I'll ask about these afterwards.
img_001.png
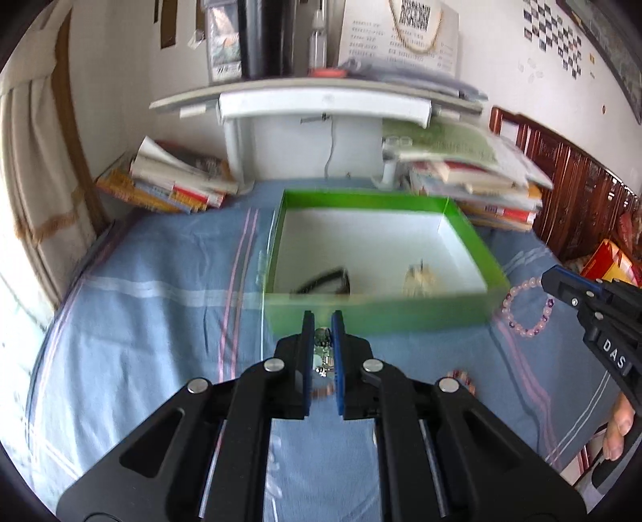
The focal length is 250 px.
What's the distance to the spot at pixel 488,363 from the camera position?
approximately 9.1in
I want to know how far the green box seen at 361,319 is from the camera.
approximately 9.5in
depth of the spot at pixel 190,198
approximately 16.8in
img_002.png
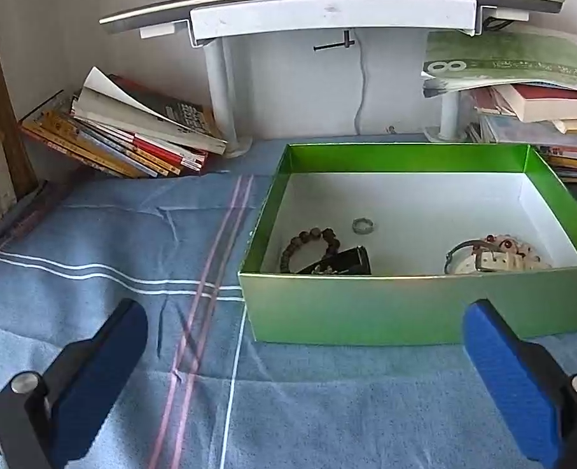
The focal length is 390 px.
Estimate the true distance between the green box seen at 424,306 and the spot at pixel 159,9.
approximately 12.9in
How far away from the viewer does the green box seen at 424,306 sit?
approximately 9.8in
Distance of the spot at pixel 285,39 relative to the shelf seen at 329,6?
approximately 12.2in
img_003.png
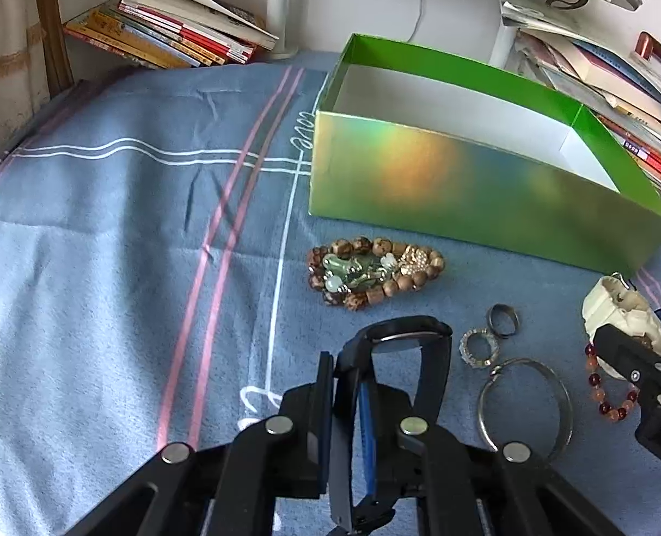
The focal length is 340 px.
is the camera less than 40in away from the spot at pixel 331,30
yes
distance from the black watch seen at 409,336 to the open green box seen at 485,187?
approximately 4.3in
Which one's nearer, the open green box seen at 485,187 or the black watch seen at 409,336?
the black watch
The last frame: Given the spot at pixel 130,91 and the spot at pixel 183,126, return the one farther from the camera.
the spot at pixel 130,91
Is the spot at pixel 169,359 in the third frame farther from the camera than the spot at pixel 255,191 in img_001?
no
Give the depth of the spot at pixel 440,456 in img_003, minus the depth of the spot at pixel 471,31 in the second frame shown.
-8.5in
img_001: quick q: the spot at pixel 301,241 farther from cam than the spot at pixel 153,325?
yes
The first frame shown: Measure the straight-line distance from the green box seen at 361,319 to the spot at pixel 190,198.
approximately 15.4in
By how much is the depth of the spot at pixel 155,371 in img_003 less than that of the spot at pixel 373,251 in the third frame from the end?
9.3in
